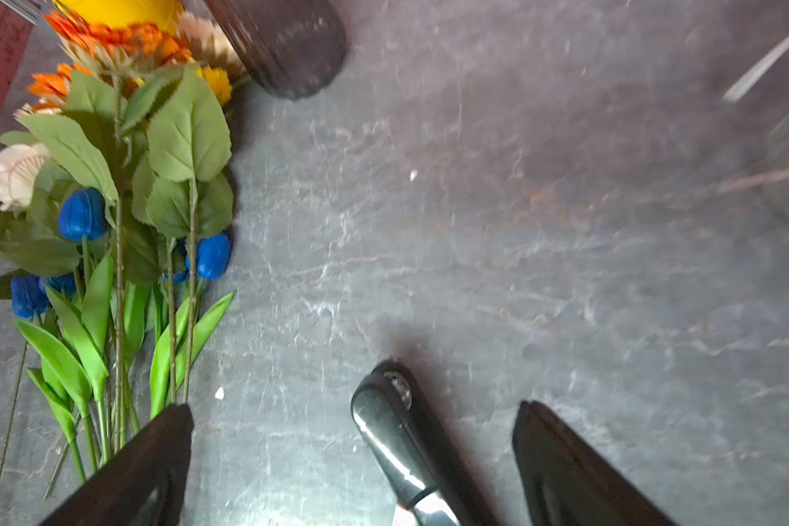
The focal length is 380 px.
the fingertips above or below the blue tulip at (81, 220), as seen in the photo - Below
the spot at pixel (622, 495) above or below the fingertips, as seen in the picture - Below
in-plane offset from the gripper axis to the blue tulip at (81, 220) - Left by 8.9 inches, down by 2.4 inches
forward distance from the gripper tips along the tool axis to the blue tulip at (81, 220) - 8.6 inches
